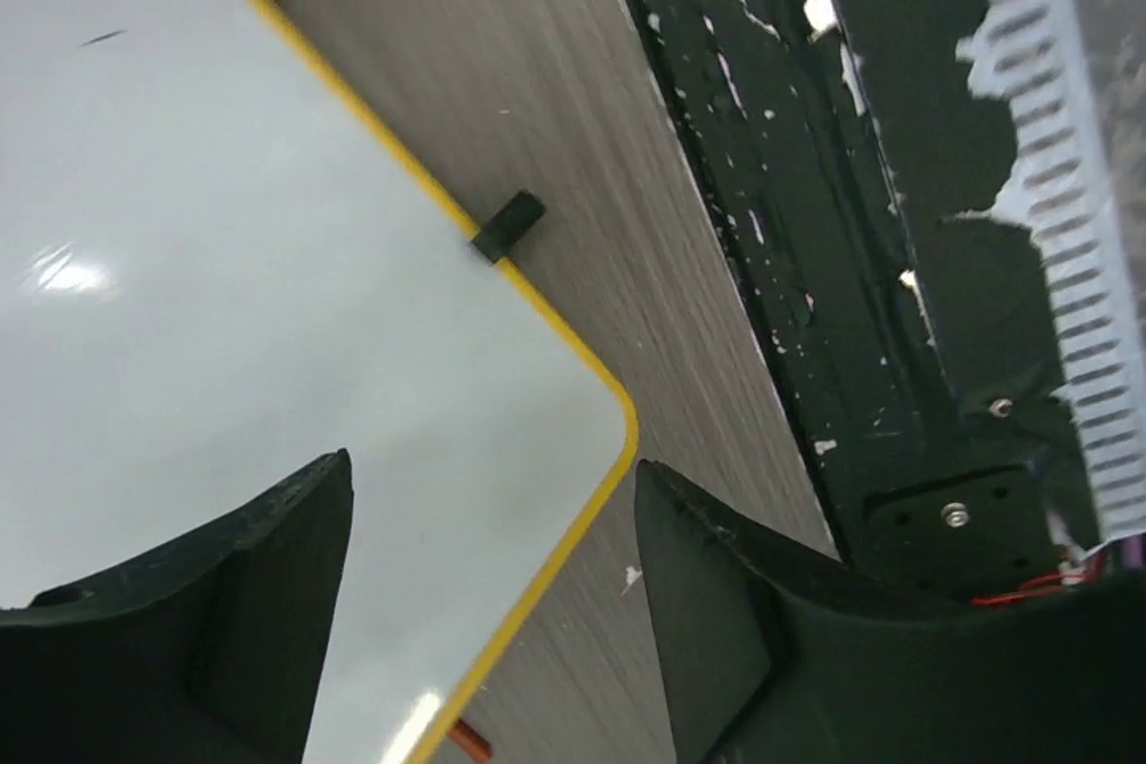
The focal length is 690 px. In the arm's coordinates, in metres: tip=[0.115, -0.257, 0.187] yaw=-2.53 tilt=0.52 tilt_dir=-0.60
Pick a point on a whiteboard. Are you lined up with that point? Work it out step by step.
Whiteboard: pixel (167, 295)
Spot straight below the gripper: (574, 284)
Gap right in the picture ≈ -0.135 m
Gap up in the picture ≈ 0.011 m
Picture right, in the arm's axes = (cos(yaw), sin(yaw)) = (cos(-2.53), sin(-2.53)) = (-0.819, -0.574)
Picture up, in the arm's axes = (-sin(yaw), cos(yaw)) = (0.574, -0.819)
Move = gap right × picture right + gap up × picture up = -0.135 × (-0.819, -0.574) + 0.011 × (0.574, -0.819) = (0.117, 0.068) m
New position = tip + move = (0.115, -0.257) + (0.117, 0.068) = (0.232, -0.189) m
Length of the move = √(0.117² + 0.068²) = 0.135 m
Lined up (within 0.02 m)? 0.135 ≥ 0.02, so no
